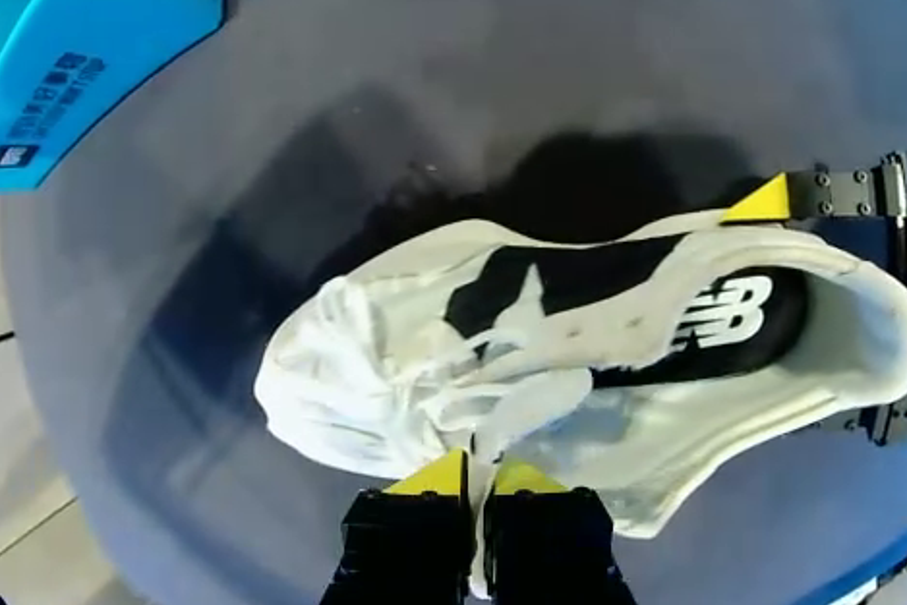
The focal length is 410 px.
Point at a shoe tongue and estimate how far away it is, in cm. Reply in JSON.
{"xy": [542, 399], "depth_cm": 10.8}
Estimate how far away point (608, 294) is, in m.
0.11
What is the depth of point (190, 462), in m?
0.27
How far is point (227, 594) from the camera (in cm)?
30.8
